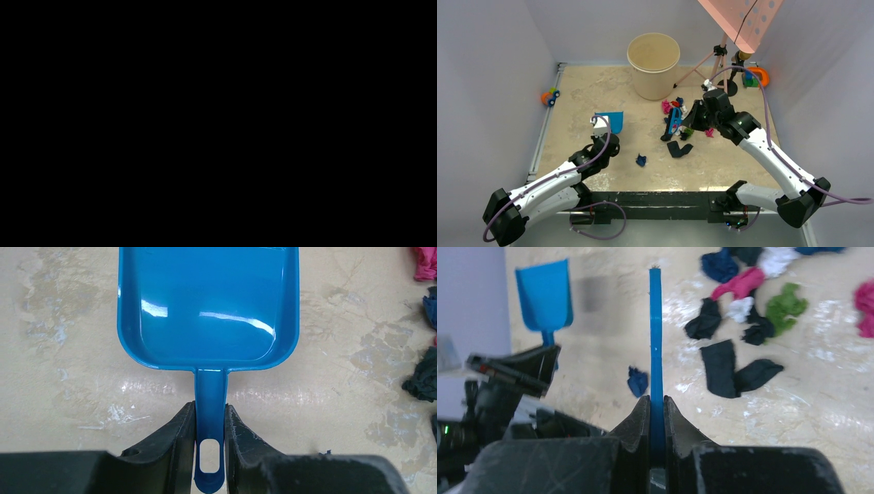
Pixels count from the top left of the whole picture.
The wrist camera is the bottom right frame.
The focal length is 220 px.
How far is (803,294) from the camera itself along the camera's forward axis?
280 mm

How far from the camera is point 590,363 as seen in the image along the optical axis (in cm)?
49.2

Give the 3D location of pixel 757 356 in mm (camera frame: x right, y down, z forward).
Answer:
(141, -25, 318)

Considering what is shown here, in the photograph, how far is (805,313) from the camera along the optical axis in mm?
283

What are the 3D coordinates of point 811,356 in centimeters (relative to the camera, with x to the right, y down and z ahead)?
(19.7, -2.2, 28.6)

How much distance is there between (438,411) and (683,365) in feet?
2.18

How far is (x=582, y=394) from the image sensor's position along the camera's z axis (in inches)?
20.51

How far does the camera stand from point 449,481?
0.939 ft

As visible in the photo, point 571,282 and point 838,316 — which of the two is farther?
point 571,282

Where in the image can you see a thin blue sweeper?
(655,324)

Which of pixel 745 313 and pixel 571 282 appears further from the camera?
pixel 571 282

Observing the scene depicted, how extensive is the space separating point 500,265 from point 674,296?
57.8cm

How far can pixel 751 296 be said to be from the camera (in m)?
0.30

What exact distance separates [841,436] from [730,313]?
0.22 meters

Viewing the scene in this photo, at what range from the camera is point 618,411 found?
473 mm

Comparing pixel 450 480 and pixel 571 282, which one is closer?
pixel 450 480

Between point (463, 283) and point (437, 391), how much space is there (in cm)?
28.9

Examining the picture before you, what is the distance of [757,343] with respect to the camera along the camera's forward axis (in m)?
0.30
